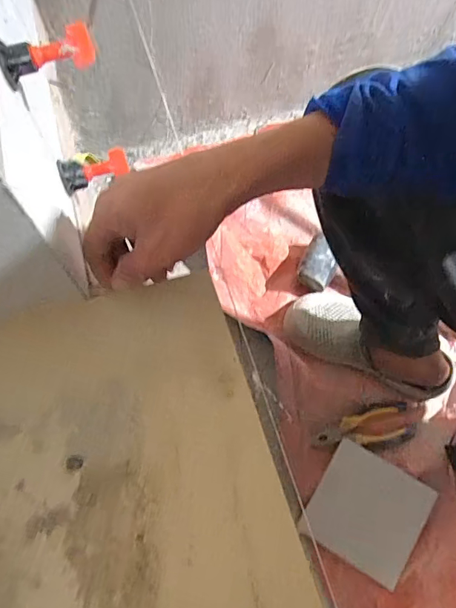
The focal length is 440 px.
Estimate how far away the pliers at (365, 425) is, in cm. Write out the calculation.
Opposite edges: (315, 439), (416, 421)
True size parallel to the image plane ≈ 16.0 cm
Apparent size = √((416 - 315)² + (439 - 421)²) = 103 px
Depth = focal length × true size / apparent size = 440 × 16.0 / 103 = 68.3 cm
